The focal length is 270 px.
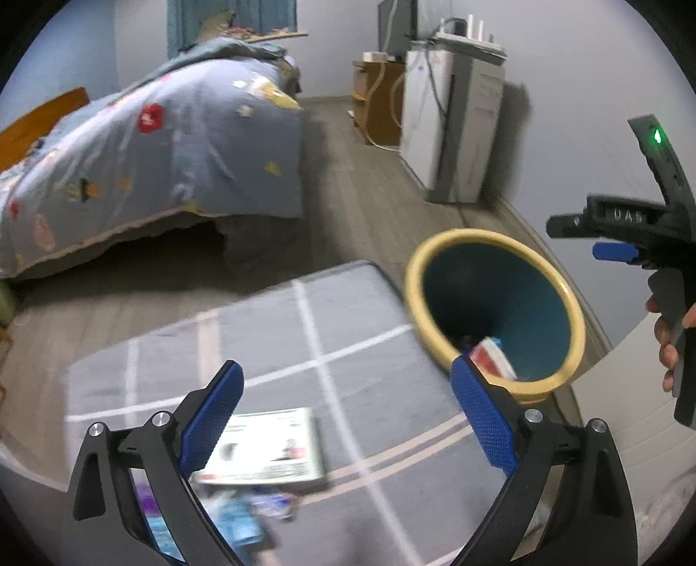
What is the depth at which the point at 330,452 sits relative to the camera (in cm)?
21.4

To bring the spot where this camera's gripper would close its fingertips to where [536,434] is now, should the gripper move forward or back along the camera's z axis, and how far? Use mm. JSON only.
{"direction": "back", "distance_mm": 76}

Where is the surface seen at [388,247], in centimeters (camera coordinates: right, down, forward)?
(11.6, -11.5, 75.9)

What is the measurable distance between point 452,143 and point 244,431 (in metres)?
0.94

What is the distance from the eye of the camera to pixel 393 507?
0.575 feet

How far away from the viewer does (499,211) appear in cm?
87.2

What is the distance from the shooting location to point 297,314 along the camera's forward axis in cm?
31.6

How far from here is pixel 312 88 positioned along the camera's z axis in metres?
2.33

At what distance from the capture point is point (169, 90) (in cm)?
37.7

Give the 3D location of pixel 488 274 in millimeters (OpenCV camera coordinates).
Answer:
(236, -22, 409)

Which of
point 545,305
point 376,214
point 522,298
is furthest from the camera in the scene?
point 376,214

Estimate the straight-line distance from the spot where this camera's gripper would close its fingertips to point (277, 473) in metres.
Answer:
0.14

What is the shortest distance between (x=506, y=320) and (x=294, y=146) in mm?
538

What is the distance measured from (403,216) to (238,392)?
85.1 centimetres

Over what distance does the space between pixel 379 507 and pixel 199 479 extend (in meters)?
0.16

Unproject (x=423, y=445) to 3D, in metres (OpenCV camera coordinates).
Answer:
(0.070, 0.148, 0.213)

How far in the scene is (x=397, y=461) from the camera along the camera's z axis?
8.09 inches

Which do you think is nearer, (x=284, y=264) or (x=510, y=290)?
(x=510, y=290)

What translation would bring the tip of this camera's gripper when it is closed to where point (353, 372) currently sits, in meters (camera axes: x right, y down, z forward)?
(0.006, 0.053, 0.137)

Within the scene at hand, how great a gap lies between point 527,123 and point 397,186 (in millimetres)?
580

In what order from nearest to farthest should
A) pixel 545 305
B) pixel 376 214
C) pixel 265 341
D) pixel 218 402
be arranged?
pixel 218 402 < pixel 265 341 < pixel 545 305 < pixel 376 214

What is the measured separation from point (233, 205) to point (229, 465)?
50.1cm

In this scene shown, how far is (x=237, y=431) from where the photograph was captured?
0.668 feet

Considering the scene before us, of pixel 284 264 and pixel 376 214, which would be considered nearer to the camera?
pixel 284 264

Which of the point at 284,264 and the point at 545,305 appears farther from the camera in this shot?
the point at 284,264

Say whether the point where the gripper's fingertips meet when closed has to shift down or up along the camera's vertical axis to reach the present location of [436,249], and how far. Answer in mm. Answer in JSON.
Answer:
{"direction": "up", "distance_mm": 87}

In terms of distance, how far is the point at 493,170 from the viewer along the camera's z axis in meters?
0.87
